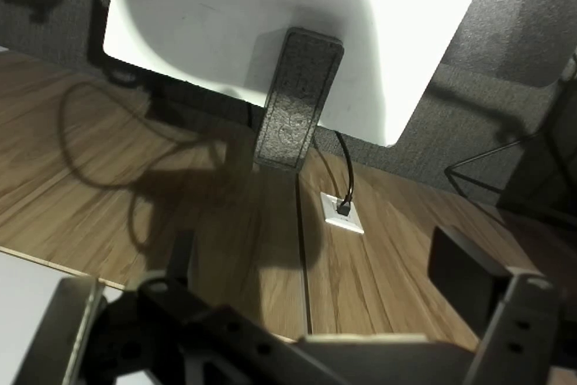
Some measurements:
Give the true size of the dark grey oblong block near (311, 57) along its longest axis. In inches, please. Approximately 5.1 in.
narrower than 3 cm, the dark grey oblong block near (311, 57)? No.
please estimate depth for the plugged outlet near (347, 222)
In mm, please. Around 909 mm.
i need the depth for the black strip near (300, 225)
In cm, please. 82.9 cm from the camera.
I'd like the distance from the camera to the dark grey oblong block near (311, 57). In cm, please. It's roughly 38.2 cm from the lens.
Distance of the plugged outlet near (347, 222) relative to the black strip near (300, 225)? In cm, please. roughly 13.6 cm
